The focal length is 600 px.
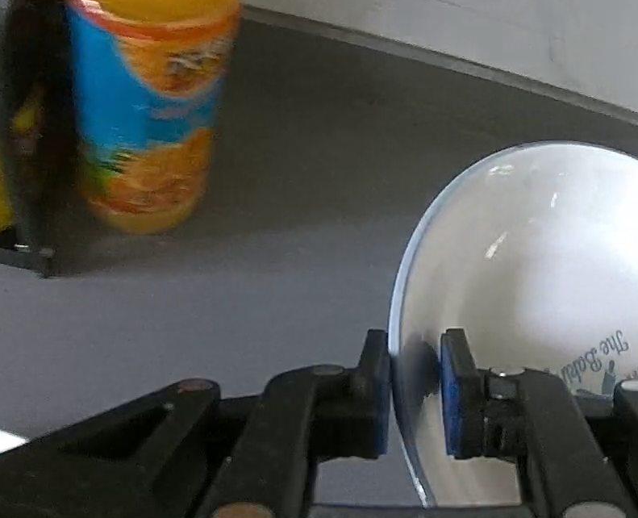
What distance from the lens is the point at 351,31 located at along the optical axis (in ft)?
1.479

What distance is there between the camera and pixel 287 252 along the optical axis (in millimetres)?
402

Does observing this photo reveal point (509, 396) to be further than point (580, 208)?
No

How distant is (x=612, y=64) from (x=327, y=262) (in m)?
0.305

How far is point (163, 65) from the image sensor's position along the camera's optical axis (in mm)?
251

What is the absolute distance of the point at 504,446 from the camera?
0.103 m

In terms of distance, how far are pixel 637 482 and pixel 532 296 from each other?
122 mm

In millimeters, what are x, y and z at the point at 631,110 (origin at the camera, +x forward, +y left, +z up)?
(507, -296, 140)

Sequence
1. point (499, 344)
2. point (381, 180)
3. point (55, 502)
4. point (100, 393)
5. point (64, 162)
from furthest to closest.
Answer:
point (381, 180) > point (64, 162) > point (100, 393) > point (499, 344) > point (55, 502)

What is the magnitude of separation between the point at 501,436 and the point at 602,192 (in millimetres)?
134

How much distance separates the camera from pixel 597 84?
482 millimetres

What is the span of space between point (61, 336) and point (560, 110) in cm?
43.7

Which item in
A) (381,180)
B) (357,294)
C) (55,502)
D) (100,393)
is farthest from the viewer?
(381,180)

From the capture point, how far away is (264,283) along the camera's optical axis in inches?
15.21

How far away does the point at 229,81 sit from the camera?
1.504 ft

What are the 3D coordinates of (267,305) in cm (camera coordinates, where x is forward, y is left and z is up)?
(37.9, 3.3, -2.9)

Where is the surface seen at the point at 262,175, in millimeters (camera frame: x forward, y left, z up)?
(424, 41, 58)

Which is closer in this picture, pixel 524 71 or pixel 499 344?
pixel 499 344

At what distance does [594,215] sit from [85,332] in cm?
28.3

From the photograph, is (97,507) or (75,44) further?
(75,44)

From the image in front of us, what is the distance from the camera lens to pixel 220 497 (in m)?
0.068

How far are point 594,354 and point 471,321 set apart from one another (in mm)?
50

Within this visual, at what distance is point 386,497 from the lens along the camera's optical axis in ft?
1.108
